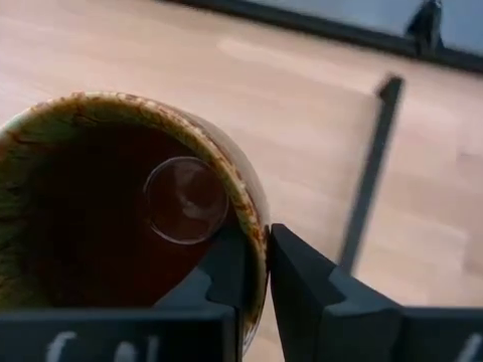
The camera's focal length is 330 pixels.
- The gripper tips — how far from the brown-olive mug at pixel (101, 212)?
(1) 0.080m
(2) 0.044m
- 1
